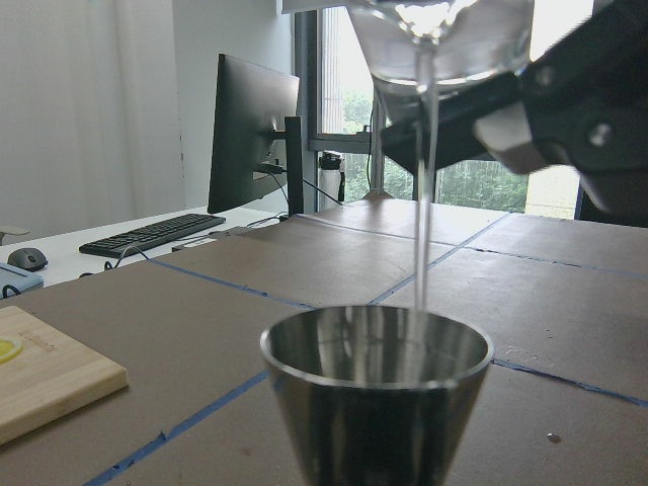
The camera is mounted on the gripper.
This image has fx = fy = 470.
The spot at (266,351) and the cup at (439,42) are 6 in apart.
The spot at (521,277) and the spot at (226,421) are 21 in apart.
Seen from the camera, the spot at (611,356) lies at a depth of 19 in.
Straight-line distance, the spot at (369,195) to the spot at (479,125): 50 in.
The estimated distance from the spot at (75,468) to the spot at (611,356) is 20 in.
